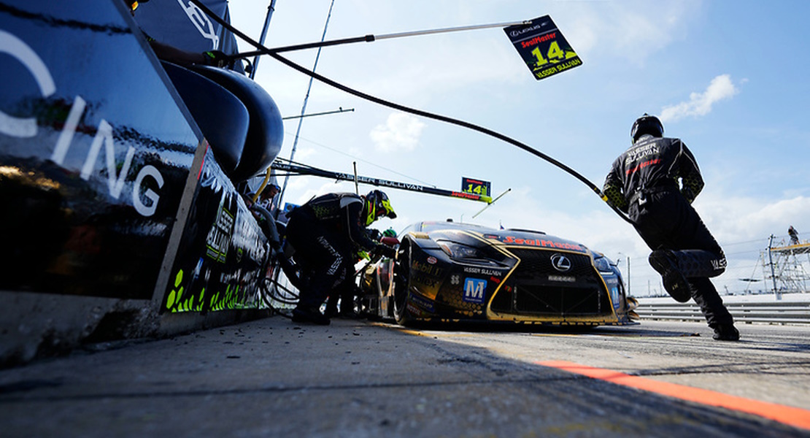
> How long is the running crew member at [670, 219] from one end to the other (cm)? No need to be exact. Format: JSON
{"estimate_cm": 159}
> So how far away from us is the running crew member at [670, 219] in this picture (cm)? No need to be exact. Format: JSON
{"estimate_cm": 316}
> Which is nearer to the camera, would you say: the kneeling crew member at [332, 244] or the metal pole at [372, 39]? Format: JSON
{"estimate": "metal pole"}
